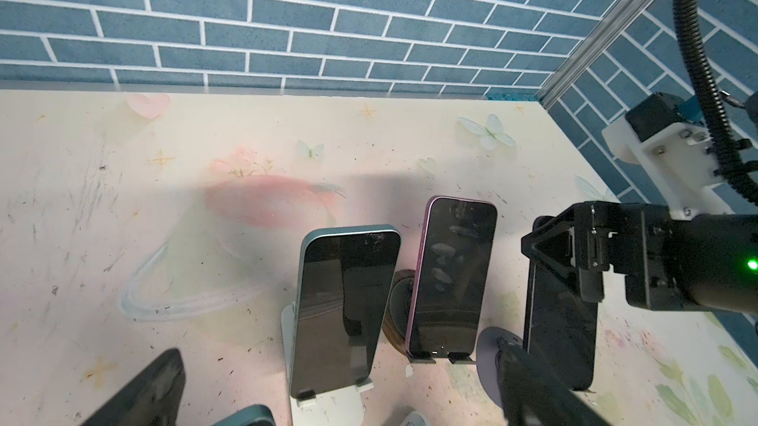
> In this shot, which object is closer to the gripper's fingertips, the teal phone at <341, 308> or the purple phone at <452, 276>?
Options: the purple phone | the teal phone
the teal phone
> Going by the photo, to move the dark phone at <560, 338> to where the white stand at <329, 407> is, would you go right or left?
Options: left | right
left
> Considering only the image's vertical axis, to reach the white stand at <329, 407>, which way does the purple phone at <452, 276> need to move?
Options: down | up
down
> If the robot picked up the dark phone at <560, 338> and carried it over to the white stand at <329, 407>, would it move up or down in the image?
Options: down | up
down
